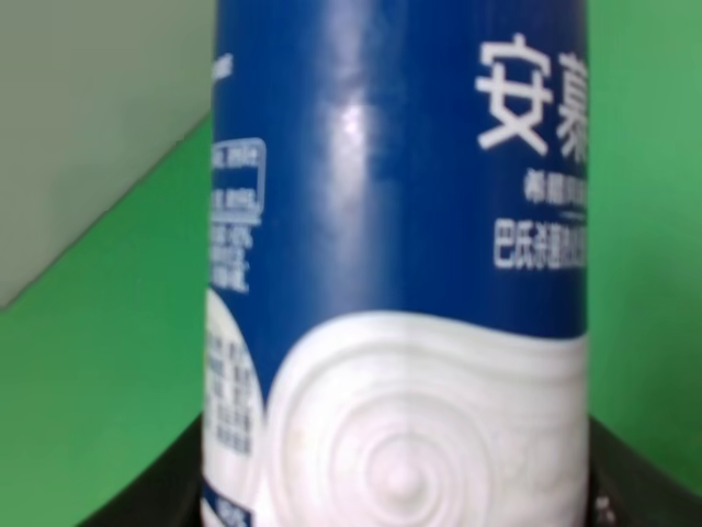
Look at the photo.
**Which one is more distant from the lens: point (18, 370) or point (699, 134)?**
point (18, 370)

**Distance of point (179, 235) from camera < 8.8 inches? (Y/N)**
N

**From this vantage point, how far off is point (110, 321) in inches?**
17.0 inches

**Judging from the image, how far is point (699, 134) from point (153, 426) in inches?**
13.0 inches

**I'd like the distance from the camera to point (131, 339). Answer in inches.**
16.6 inches

